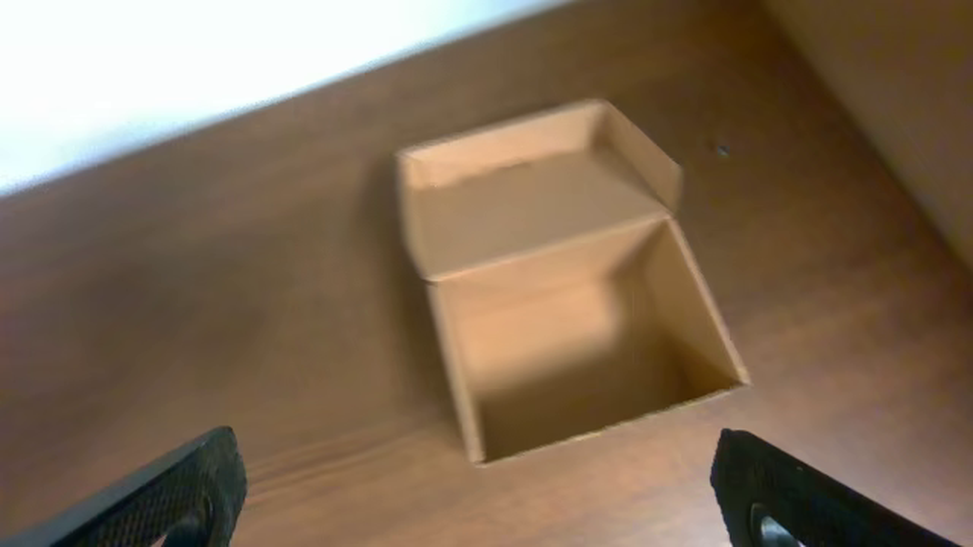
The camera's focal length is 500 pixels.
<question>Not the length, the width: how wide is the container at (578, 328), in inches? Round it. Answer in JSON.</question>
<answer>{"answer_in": 8}</answer>
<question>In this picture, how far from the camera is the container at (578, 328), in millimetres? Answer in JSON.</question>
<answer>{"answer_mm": 447}</answer>
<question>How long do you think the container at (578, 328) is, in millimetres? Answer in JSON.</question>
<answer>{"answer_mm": 278}</answer>
